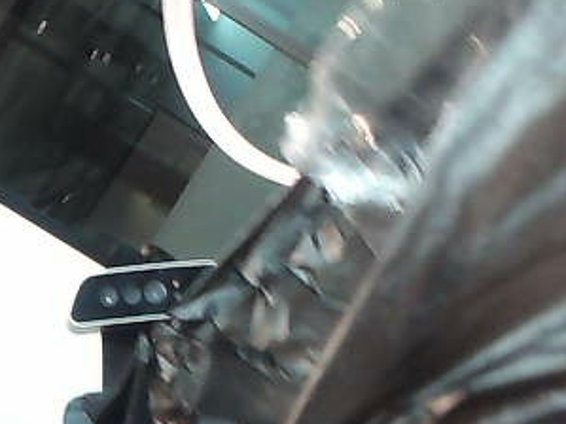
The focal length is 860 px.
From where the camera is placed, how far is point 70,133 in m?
3.328

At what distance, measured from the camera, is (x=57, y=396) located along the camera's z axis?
104.6 centimetres

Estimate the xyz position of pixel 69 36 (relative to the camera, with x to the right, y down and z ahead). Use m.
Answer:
(-0.818, -0.671, 3.293)

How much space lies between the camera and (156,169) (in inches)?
125.21

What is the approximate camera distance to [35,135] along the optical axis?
10.997ft

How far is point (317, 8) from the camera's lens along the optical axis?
2.844 metres

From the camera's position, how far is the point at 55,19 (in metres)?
3.289

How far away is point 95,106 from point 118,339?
119.44 inches

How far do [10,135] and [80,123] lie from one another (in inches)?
11.22

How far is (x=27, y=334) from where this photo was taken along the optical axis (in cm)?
104.3

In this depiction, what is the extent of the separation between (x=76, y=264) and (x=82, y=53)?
241.2cm

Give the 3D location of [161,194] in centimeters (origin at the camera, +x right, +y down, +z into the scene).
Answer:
(-44.4, -6.7, 316.7)

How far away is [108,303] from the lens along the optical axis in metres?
0.379
